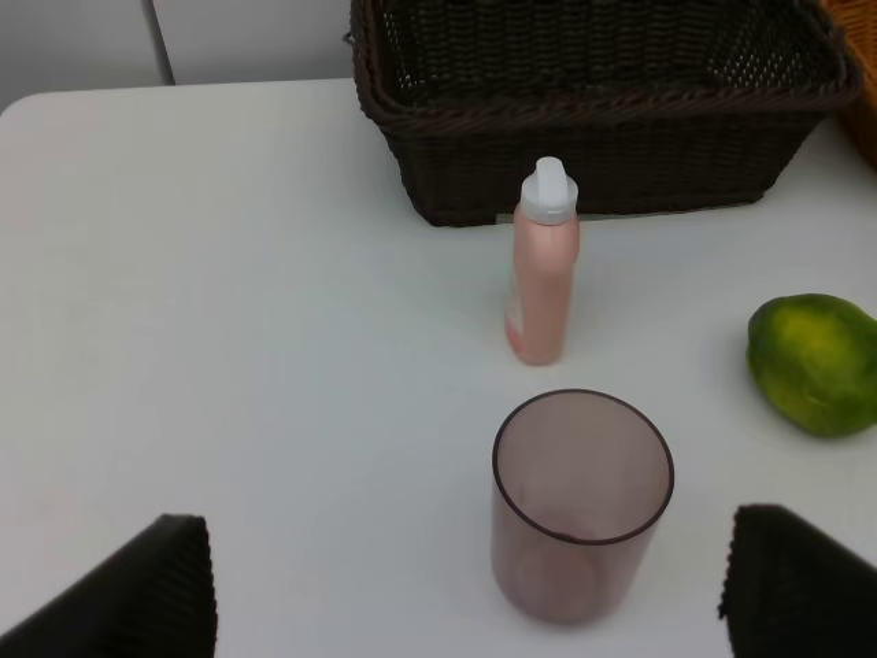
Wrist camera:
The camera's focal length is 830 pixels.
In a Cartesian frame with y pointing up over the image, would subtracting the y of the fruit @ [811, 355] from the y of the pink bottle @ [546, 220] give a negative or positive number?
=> positive
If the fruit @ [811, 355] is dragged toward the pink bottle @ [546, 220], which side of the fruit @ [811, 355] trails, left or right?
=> right
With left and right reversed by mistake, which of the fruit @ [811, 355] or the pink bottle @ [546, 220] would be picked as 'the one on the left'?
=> the fruit
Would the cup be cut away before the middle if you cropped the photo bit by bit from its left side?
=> no
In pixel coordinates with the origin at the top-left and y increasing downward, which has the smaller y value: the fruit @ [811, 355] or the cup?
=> the fruit
